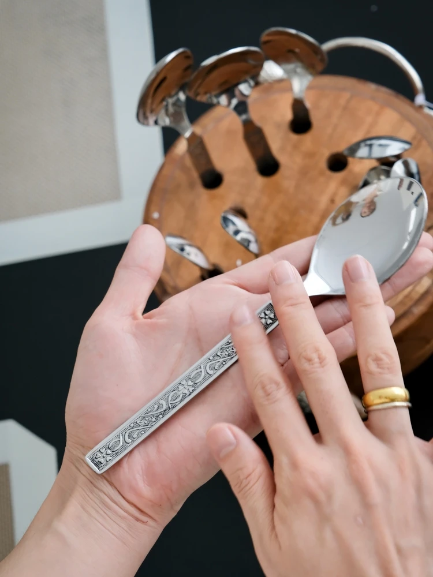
Looking at this photo, would you say the gold ring at (385, 397) is nearer to the camera than the silver spoon at (321, 278)? Yes or no? -> Yes.
How far off is pixel (15, 468) from whoever took this picture? -> 49.1 cm.
which one is more distant pixel (380, 339) or pixel (271, 75) -> Pixel (271, 75).
Between the silver spoon at (321, 278) and pixel (380, 339), how far is it? -> 5.7 cm.
Depth to pixel (128, 401), please. -> 33.5 cm.
I'm wondering how far the gold ring at (385, 397) is from pixel (271, 75). -> 22.1 cm.
